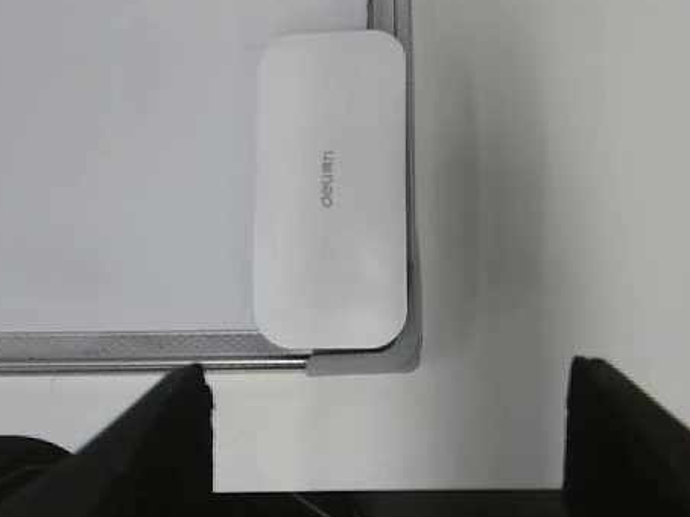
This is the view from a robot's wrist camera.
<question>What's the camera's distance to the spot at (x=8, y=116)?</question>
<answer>34.9 centimetres</answer>
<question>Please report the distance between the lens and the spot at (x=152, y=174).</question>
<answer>33.9 centimetres</answer>
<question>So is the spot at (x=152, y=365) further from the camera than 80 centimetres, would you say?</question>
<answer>no</answer>
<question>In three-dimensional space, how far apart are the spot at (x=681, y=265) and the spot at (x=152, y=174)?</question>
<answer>23.8 centimetres</answer>
